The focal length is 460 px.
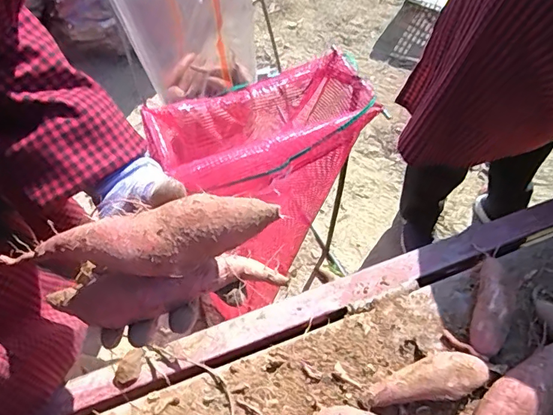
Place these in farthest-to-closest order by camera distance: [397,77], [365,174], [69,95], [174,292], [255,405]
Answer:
1. [397,77]
2. [365,174]
3. [255,405]
4. [69,95]
5. [174,292]

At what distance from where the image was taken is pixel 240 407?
0.548m

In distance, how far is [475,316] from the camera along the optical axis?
584 millimetres

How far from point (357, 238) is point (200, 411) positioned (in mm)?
943

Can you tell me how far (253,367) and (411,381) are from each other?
188 mm

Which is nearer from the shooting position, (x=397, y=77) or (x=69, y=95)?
(x=69, y=95)

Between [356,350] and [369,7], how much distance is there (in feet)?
5.787

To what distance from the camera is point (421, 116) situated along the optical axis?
3.194 ft

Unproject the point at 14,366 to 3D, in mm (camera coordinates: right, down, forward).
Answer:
(-253, 154, 439)

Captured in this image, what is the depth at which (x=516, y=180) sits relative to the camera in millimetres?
1369

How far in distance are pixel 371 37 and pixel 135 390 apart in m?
1.713

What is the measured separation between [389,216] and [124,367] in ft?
3.435

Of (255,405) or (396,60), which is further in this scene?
(396,60)

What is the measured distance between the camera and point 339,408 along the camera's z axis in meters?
0.527

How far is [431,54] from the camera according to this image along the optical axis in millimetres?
882

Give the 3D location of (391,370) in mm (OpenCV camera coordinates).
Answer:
(140, 199, 572)

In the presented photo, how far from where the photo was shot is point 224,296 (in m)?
0.341

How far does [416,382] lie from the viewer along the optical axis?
53.1 cm

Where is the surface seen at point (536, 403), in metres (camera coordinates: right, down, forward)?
(0.280, 0.211, 0.509)

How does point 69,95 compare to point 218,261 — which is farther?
point 69,95

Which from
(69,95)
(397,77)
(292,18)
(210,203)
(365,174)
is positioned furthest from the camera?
(292,18)

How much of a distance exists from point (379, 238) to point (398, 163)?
31.0 centimetres

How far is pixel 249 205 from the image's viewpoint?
283 millimetres
